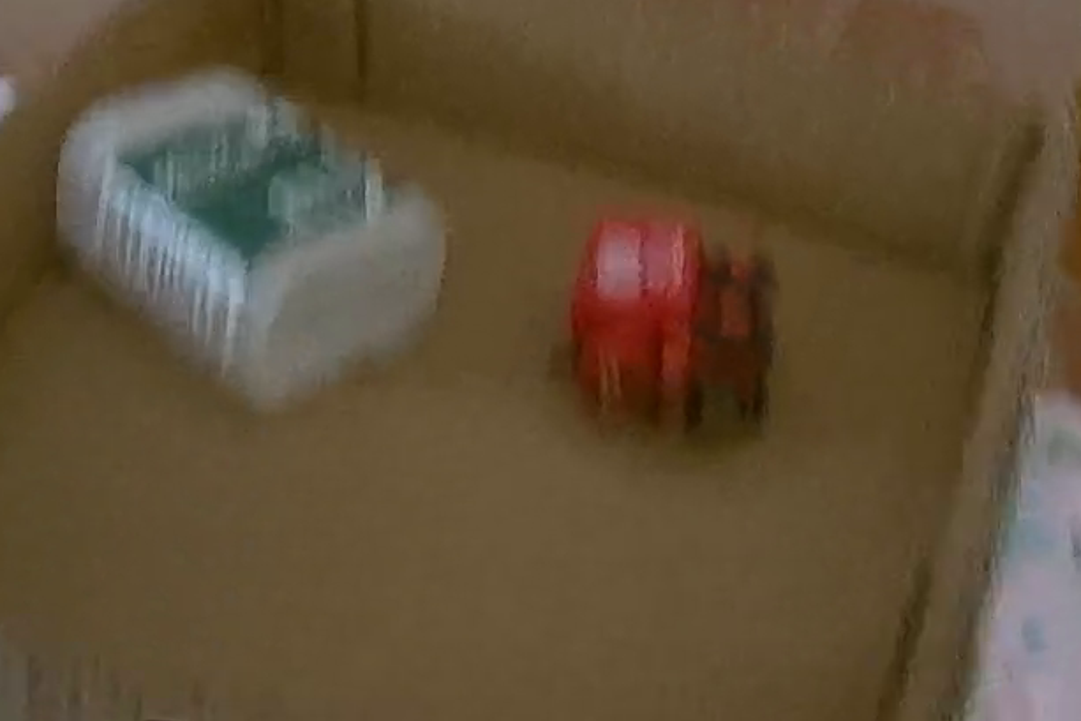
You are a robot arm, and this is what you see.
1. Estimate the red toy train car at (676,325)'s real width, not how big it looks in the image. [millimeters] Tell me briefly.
Just about 48 mm.
